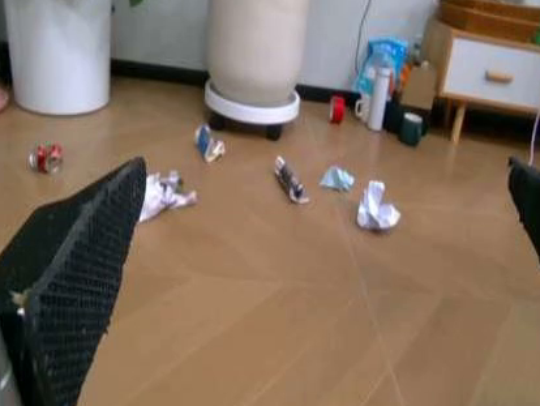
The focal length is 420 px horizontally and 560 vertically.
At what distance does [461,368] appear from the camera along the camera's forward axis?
873 mm

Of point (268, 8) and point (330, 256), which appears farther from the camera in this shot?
point (268, 8)

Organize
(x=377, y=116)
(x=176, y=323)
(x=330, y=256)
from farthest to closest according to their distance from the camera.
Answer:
(x=377, y=116), (x=330, y=256), (x=176, y=323)

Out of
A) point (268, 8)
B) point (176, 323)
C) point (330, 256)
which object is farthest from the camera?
point (268, 8)

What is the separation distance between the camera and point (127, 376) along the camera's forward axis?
75.9 centimetres

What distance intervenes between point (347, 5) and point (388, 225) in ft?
3.558

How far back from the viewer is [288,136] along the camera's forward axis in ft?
5.671

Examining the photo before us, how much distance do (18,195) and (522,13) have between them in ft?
6.514

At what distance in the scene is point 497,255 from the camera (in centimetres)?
123.1

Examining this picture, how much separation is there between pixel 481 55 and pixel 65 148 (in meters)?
1.689

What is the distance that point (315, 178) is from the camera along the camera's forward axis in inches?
57.55

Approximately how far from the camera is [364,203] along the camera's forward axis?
1.272m

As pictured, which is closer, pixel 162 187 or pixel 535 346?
pixel 535 346

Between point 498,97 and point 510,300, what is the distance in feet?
3.373

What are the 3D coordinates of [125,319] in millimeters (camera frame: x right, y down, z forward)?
(-287, 172, 859)

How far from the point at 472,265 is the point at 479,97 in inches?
35.67

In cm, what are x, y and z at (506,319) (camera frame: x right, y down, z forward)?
(57.7, 21.1, 101.4)

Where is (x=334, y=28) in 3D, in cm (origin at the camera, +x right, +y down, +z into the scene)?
(31.9, -64.5, 201.5)

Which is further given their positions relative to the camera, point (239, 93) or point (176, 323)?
point (239, 93)

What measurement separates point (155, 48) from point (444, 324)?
1607 millimetres

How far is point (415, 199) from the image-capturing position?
143.6cm

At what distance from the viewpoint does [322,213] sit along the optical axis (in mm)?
1282

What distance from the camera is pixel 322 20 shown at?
200.1 cm
